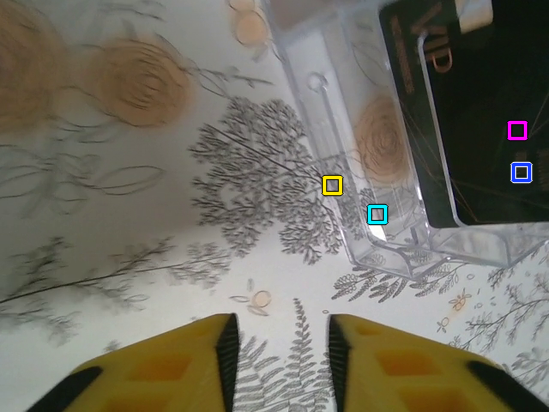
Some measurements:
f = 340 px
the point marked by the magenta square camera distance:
10.4 cm
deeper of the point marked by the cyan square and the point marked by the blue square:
the point marked by the cyan square
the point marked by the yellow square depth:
14.3 cm
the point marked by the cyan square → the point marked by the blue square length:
6.1 cm
